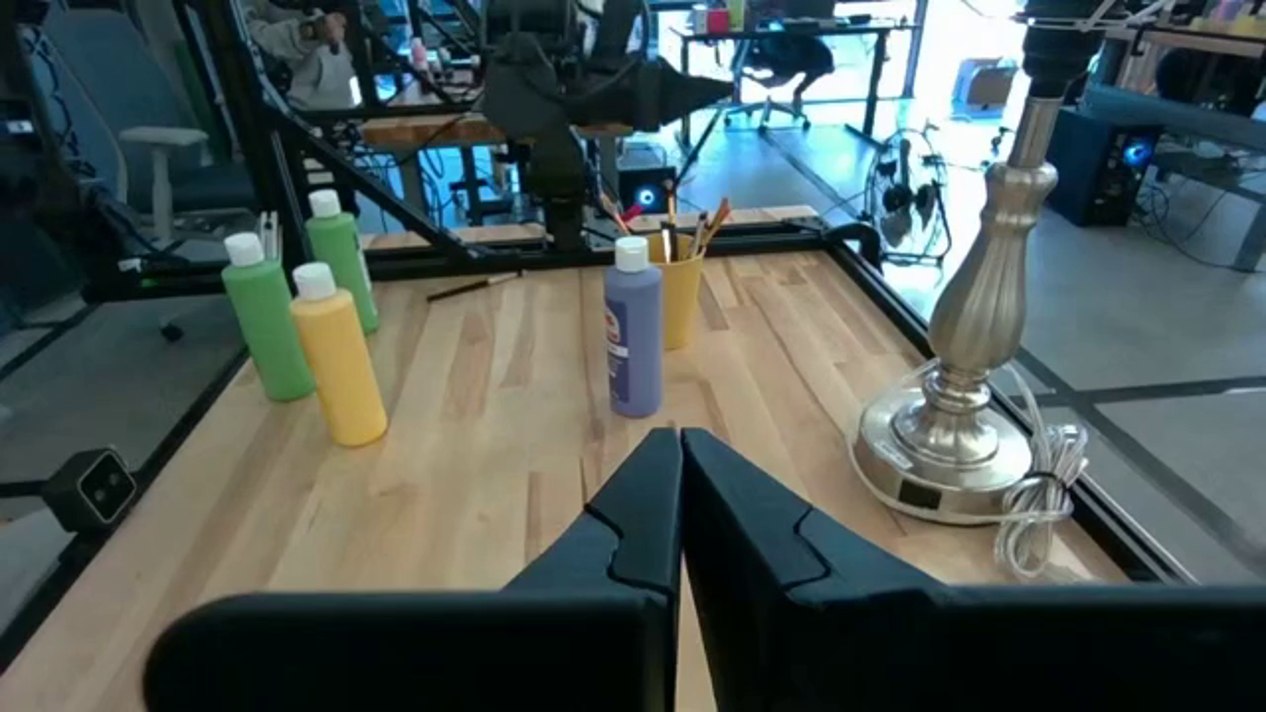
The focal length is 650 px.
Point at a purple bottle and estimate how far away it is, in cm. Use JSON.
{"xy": [635, 279], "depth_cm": 52.7}
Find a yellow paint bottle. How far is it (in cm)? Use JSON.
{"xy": [323, 309], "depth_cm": 50.1}
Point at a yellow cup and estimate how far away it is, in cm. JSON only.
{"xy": [683, 273], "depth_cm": 64.2}
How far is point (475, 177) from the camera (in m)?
2.75
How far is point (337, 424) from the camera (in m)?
0.56
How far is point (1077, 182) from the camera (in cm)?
305.6
